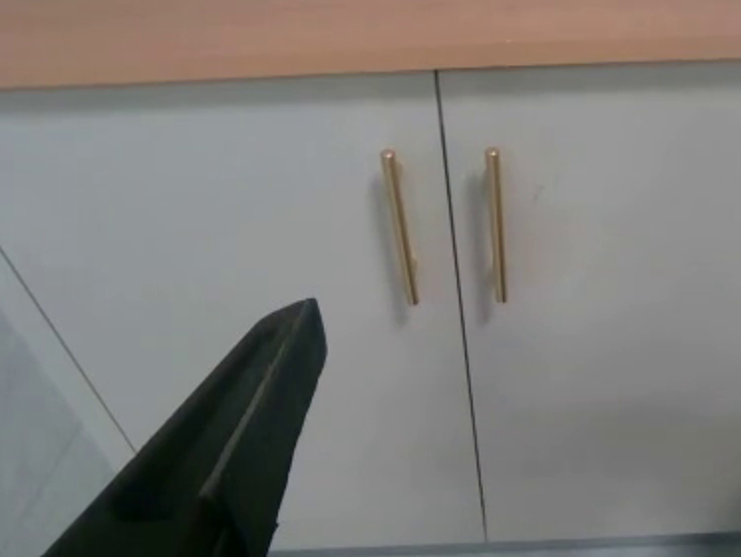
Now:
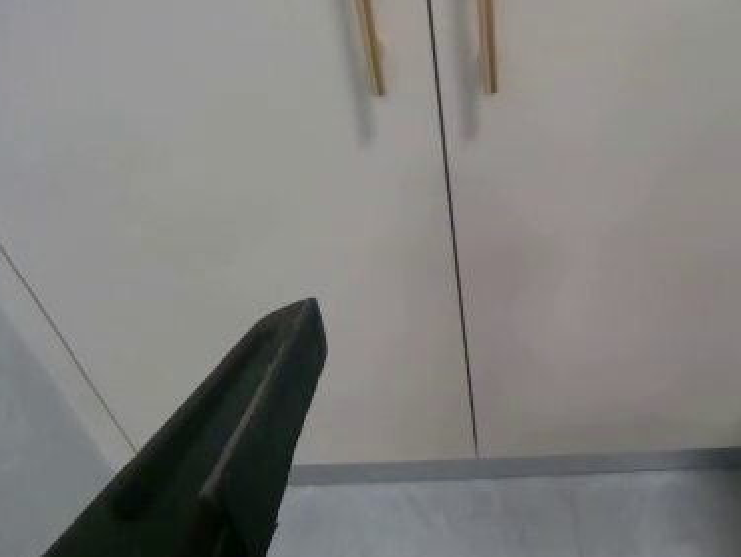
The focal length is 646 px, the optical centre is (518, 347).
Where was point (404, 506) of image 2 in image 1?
out of view
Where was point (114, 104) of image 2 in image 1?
[197, 300]
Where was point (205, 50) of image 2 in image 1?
[273, 266]
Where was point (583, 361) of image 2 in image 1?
[577, 472]
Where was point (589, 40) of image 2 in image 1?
[581, 257]
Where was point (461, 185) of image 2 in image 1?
[477, 353]
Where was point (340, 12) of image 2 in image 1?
[382, 241]
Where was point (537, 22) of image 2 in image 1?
[539, 246]
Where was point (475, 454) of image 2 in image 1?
[484, 539]
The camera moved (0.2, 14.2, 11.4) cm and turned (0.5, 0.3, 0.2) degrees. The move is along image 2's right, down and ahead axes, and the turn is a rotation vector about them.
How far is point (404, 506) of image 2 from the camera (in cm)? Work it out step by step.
Same point in image 1: out of view, so can't triangulate
Depth by eye ≈ 82.2 cm
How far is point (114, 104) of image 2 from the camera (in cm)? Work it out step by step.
Same point in image 1: (197, 300)
Lens distortion: small
Corrected for the turn = (197, 300) rotated by (-0.5, -0.3, -0.2) degrees = (193, 307)
Disparity in y = 307 - 104 = 203 px
Pixels from centre = 307 - 347 = -40 px
Depth = (focal length · move down - pixels from centre · move ahead) / disparity = (646 · 14.2 - (-40) · 11.4) / 203 = (9173.2 - (-456)) / 203 = 9629.2 / 203 = 47.4 cm
